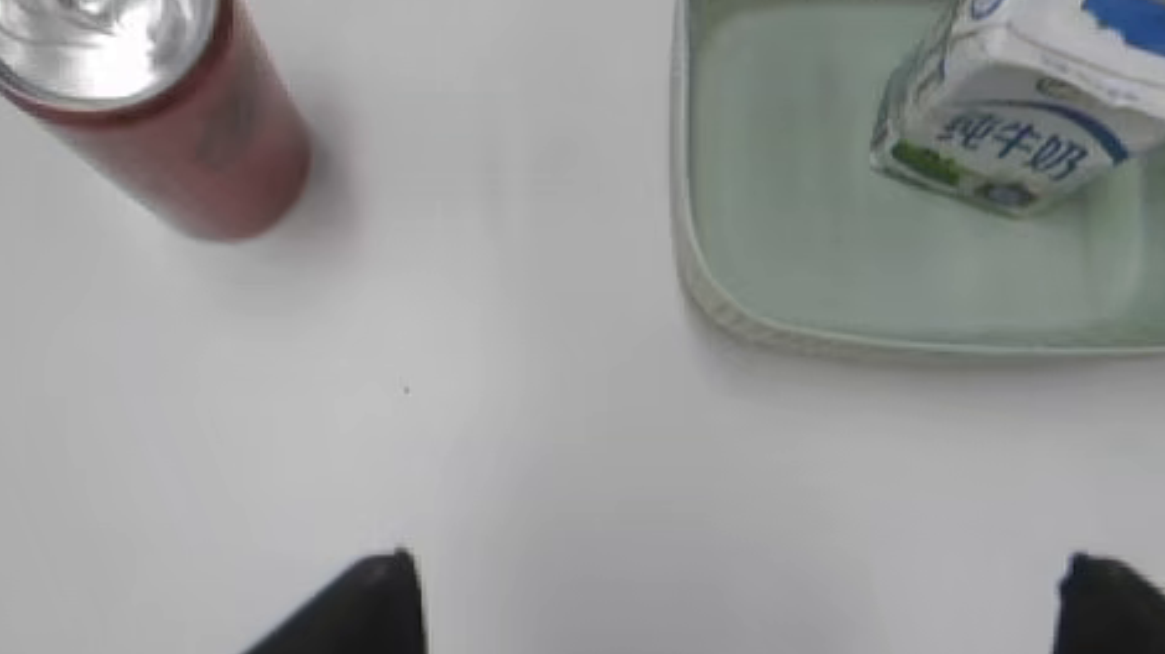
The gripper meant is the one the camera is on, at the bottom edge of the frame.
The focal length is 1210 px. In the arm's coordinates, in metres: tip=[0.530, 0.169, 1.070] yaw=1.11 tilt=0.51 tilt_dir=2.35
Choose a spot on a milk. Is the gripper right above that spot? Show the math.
Milk: at (1034, 87)
Spot straight below the gripper: (563, 518)
Offset right in the image ≈ 0.131 m
Offset up in the image ≈ 0.132 m
Image right, in the arm's axes = (cos(yaw), sin(yaw)) = (cos(1.11), sin(1.11)) = (0.445, 0.896)
Image up, in the arm's axes = (-sin(yaw), cos(yaw)) = (-0.896, 0.445)
Move = offset right * image right + offset up * image up = 0.131 * (0.445, 0.896) + 0.132 * (-0.896, 0.445) = (-0.060, 0.176) m
Target = tip + move = (0.530, 0.169) + (-0.060, 0.176) = (0.470, 0.345) m
Length of the move = sqrt((-0.060)^2 + 0.176^2) = 0.186 m
Lined up (within 0.02 m)? 0.186 >= 0.02, so no
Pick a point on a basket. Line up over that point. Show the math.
Basket: at (762, 35)
Spot straight below the gripper: (563, 518)
Offset right in the image ≈ 0.070 m
Offset up in the image ≈ 0.181 m
Image right, in the arm's axes = (cos(yaw), sin(yaw)) = (cos(1.11), sin(1.11)) = (0.445, 0.896)
Image up, in the arm's axes = (-sin(yaw), cos(yaw)) = (-0.896, 0.445)
Move = offset right * image right + offset up * image up = 0.070 * (0.445, 0.896) + 0.181 * (-0.896, 0.445) = (-0.131, 0.143) m
Target = tip + move = (0.530, 0.169) + (-0.131, 0.143) = (0.399, 0.312) m
Length of the move = sqrt((-0.131)^2 + 0.143^2) = 0.194 m
Lined up before the move (within 0.02 m)? 0.194 >= 0.02, so no
